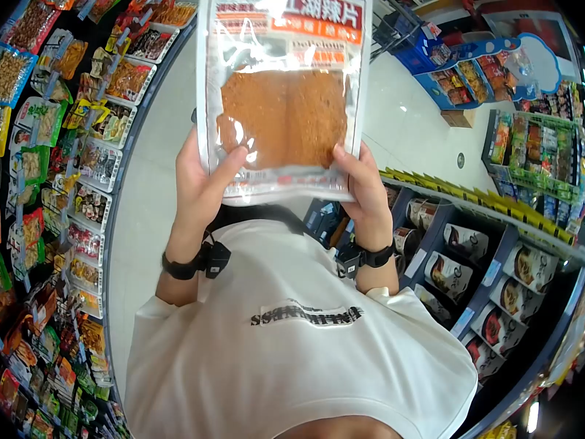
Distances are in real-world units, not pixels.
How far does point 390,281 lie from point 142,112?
4.531ft

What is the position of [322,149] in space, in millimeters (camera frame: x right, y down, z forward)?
(35, -81, 251)

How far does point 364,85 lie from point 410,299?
0.345 m

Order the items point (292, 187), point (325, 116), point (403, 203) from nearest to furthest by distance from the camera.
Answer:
point (325, 116) < point (292, 187) < point (403, 203)

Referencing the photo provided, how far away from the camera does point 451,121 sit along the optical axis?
1.728 metres

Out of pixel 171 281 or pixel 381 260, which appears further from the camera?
pixel 381 260

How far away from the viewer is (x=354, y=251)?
346mm

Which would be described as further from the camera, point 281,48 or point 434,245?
point 434,245

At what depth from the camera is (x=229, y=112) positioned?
0.663 feet

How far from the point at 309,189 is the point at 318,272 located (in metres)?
0.120

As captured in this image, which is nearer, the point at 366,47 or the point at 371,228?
the point at 366,47

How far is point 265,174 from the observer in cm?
25.0

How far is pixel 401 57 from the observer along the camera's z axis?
4.619ft

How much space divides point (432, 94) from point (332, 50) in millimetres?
2141

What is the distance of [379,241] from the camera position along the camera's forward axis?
0.327 meters

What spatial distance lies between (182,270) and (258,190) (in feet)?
0.533

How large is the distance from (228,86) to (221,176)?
96 millimetres

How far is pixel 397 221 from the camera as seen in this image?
96.3 centimetres

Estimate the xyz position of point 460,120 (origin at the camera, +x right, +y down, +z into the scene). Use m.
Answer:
(1.682, -0.976, 1.612)

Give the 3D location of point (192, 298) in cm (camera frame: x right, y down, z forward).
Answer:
(-17.1, 13.6, 34.2)

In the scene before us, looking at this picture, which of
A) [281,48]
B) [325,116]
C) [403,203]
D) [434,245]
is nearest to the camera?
[281,48]

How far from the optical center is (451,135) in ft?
6.064

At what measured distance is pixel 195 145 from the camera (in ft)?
0.708
